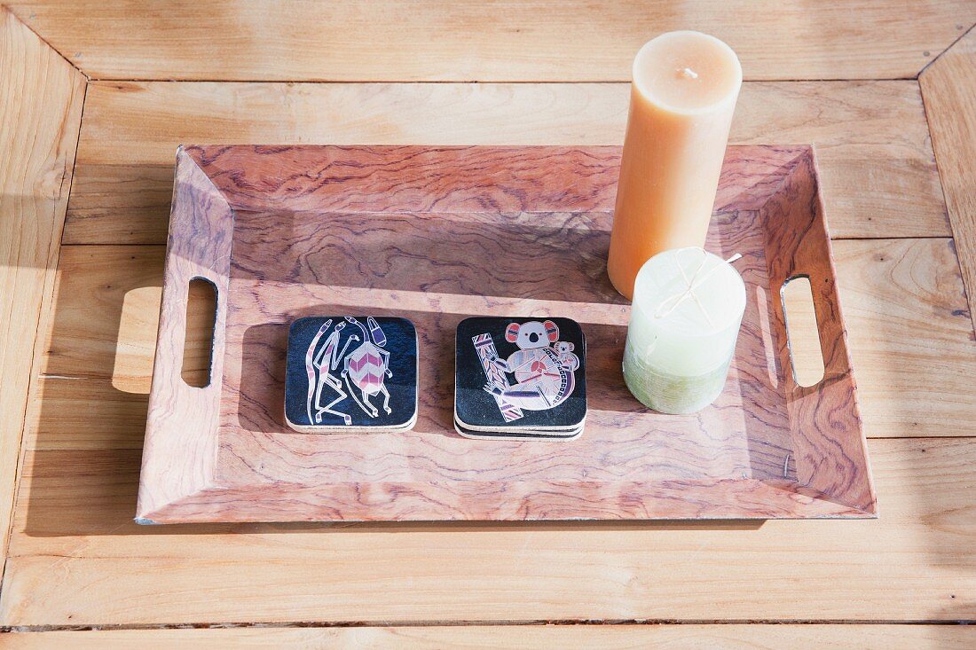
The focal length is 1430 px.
- Measure longest side of the wooden plank near x=495, y=115.
- It's 27.0 in long.
- how long the wooden serving tray near x=484, y=269 is?
- It's 19.3 in long.
- Can I get the width of the orange pillar candle near x=672, y=148?
- I'd say 2.5 in.
- What would the white pillar candle near x=682, y=330 measure tip to tip?
- I make the white pillar candle near x=682, y=330 about 4.3 in.
- Please work out how wide the stacked coaster near x=350, y=375 is.
- Roughly 3.6 in.
- Edge to edge, how wide is the white pillar candle near x=682, y=330?
- I'd say 2.7 in.
